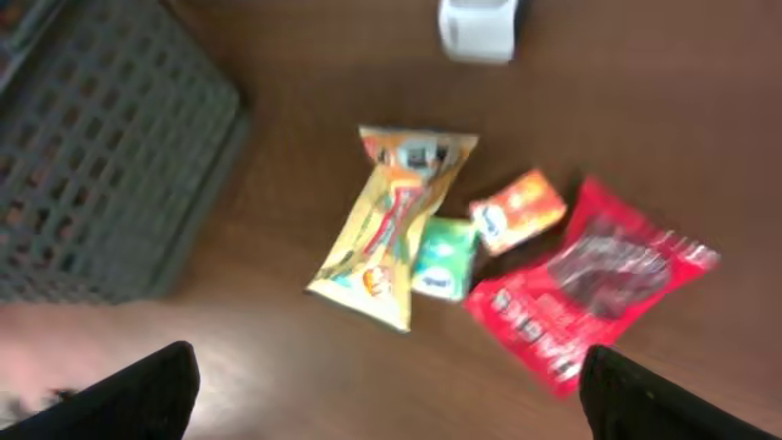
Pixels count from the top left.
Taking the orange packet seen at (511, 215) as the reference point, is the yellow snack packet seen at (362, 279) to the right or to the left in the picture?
left

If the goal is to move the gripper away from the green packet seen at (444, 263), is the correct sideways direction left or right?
left

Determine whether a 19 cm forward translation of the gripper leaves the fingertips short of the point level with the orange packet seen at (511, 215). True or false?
True.

